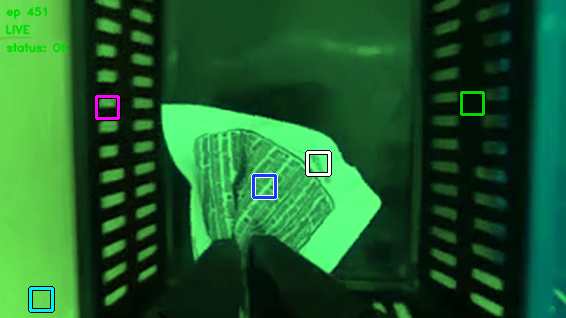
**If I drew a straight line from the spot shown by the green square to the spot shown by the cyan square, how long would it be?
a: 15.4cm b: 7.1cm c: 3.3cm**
a

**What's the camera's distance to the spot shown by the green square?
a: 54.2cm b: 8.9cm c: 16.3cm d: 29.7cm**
c

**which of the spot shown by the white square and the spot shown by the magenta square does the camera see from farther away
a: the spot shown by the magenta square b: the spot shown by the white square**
a

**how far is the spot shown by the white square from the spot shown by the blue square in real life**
1.2cm.

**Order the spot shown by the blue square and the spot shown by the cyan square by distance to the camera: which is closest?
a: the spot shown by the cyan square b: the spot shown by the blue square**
b

